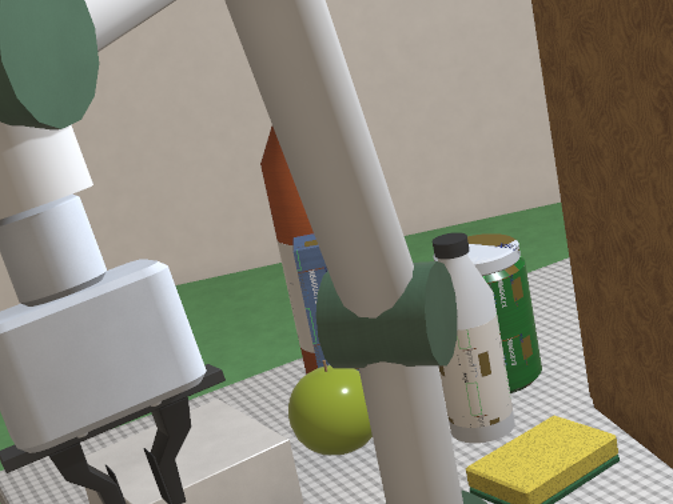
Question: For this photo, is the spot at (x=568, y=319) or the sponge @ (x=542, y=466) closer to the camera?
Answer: the sponge @ (x=542, y=466)

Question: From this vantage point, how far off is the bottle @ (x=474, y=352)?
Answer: about 1069 mm

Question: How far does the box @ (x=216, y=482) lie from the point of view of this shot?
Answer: about 1000 mm

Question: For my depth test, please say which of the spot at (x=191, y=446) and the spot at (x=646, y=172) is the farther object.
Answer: the spot at (x=191, y=446)

